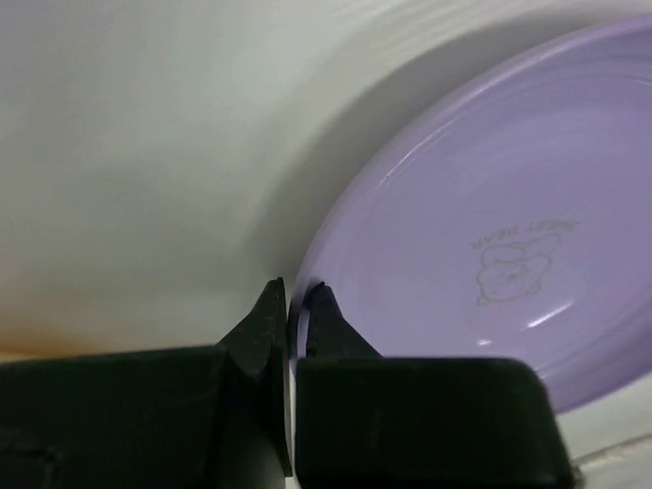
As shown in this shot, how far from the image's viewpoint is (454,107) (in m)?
0.117

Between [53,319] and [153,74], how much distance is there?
0.325 ft

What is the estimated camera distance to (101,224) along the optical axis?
124 mm

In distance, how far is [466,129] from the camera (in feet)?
0.400

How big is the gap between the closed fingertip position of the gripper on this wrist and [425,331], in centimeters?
5.9

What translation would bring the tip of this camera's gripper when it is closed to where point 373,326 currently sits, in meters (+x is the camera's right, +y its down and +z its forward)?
(0.025, 0.015, 0.017)

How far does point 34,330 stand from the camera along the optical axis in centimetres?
14.4

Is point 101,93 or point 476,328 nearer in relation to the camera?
point 101,93

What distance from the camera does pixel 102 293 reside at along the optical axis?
0.461 ft

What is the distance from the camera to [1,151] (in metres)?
0.106

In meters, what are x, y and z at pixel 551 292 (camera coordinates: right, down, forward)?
(0.099, 0.021, 0.177)

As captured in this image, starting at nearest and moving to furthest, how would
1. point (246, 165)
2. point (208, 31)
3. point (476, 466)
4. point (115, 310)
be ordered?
point (476, 466)
point (208, 31)
point (246, 165)
point (115, 310)

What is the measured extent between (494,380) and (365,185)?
99mm

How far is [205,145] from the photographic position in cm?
11.4

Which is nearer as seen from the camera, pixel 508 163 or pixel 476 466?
pixel 476 466

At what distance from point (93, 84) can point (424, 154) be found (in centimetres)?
9.3

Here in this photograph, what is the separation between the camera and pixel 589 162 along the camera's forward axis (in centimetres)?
13.8

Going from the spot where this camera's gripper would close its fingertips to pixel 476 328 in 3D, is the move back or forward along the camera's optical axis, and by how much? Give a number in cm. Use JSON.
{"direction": "forward", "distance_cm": 3.3}

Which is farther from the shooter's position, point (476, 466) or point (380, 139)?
point (380, 139)

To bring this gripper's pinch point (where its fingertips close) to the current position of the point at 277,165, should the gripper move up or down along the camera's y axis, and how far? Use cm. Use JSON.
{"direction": "up", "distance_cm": 4.3}

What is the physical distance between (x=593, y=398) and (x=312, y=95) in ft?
0.711

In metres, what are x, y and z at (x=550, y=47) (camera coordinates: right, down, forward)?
(0.063, -0.056, 0.112)

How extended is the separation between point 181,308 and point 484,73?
130mm

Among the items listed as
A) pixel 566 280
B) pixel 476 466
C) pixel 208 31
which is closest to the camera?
pixel 476 466

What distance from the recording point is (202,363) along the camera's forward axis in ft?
0.115

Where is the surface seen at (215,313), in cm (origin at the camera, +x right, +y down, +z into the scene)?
(-4.4, 2.6, 15.4)

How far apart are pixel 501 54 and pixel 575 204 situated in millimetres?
68
